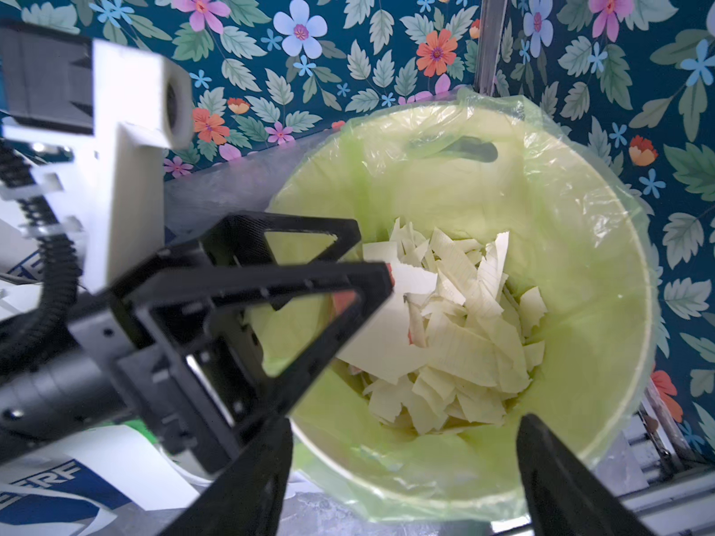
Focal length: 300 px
- depth to point (x=509, y=70) (inches): 21.7
- point (x=610, y=190) observed depth (inches): 6.8
- point (x=275, y=425) range from camera (inches): 3.9
- depth reading for point (x=82, y=111) (inches): 4.1
- depth of point (x=533, y=446) (inches): 3.2
- point (x=330, y=48) depth (from camera) (inches): 21.8
- depth of point (x=679, y=132) (inches): 10.6
